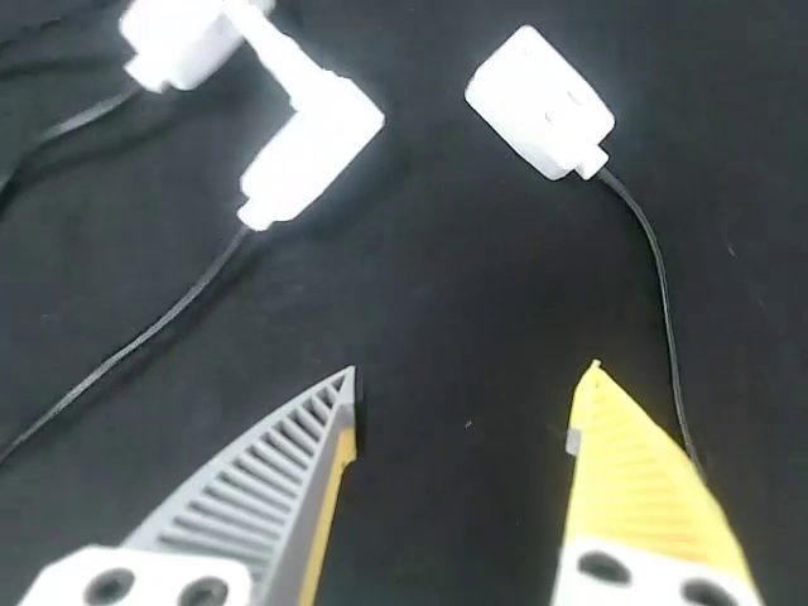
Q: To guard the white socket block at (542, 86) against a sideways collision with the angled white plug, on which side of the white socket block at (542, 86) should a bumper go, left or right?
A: left
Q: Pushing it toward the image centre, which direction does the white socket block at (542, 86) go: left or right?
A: left
